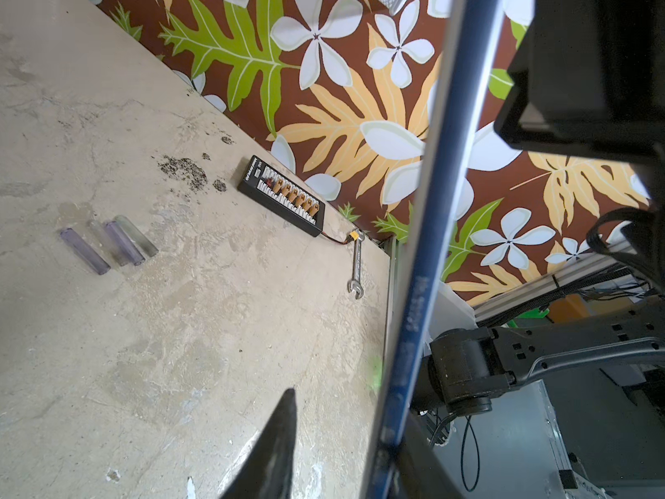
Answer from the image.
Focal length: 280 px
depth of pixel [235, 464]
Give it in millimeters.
253 millimeters.

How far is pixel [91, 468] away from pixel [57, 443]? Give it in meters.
0.027 meters.

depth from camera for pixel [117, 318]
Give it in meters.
0.251 meters.

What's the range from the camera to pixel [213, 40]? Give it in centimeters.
47.2 centimeters.

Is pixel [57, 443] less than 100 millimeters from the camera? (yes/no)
No.

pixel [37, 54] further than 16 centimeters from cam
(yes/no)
Yes.

